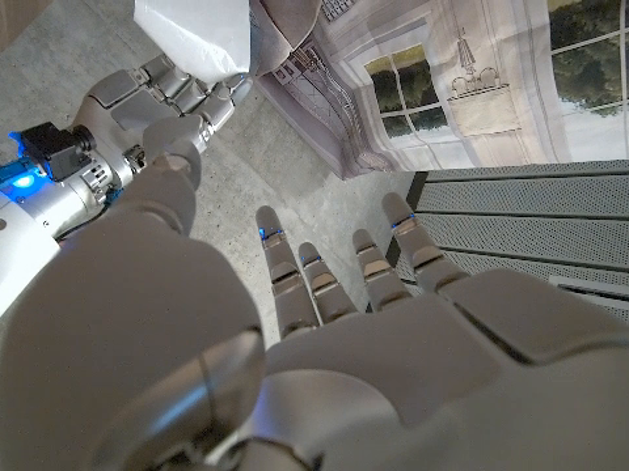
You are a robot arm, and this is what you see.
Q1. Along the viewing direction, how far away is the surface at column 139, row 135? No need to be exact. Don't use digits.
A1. Twenty-seven centimetres

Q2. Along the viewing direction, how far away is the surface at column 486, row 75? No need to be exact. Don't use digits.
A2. Fifty-seven centimetres

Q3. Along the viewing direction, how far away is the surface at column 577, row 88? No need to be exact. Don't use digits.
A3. Fifty-two centimetres

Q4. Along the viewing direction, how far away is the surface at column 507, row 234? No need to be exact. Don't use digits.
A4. One hundred thirty-five centimetres

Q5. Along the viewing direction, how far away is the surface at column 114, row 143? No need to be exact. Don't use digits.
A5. Twenty-five centimetres

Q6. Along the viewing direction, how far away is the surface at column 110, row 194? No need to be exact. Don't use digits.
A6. Twenty-seven centimetres

